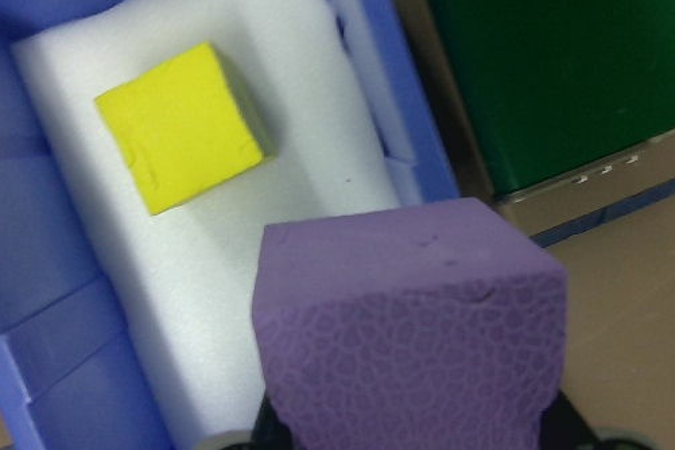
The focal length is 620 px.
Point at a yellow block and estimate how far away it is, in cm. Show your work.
Position in the image: (175, 123)
Edge pixels: (151, 70), (209, 187)
Span in the image = √((209 − 151)² + (187 − 70)²) = 131 px
Actual span ≈ 6.0 cm
Distance from the camera = focal length × actual span / span in the image = 620 × 6.0 / 131 = 28.4 cm
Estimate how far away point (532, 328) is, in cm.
11.6
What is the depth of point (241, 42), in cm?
34.2
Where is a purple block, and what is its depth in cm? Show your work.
Position in the image: (410, 325)
Edge pixels: (259, 346), (562, 346)
Span in the image = 562 − 259 = 303 px
Actual span ≈ 5.7 cm
Distance from the camera = focal length × actual span / span in the image = 620 × 5.7 / 303 = 11.7 cm
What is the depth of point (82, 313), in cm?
31.0
